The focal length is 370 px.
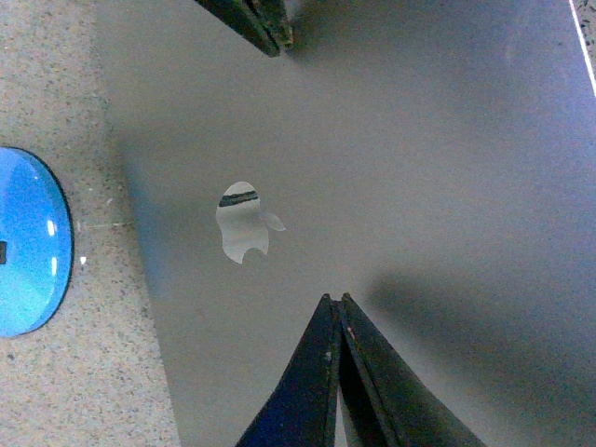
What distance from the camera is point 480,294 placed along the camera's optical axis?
9.0 cm

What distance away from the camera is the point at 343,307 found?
0.09 metres

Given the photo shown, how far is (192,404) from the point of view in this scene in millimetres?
206

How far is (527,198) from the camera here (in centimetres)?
8.3

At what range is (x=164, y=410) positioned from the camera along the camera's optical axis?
22.4 cm

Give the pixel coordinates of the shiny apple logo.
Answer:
[244, 224]

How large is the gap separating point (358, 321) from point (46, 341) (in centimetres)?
27.3

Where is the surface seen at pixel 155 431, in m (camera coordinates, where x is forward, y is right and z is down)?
(0.228, -0.088, 0.125)

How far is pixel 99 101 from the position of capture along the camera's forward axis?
238mm

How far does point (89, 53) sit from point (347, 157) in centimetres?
21.8

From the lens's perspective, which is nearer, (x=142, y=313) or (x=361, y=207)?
(x=361, y=207)

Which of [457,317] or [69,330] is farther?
[69,330]

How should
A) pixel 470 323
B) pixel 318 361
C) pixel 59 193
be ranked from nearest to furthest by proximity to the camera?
pixel 318 361, pixel 470 323, pixel 59 193

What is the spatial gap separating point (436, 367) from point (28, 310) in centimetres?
26.7

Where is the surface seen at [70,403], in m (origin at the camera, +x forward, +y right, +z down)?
(0.257, -0.159, 0.122)

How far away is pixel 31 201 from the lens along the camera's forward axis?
0.24m

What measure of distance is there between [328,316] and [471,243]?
4.0cm

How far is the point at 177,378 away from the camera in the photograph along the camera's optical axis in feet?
0.69
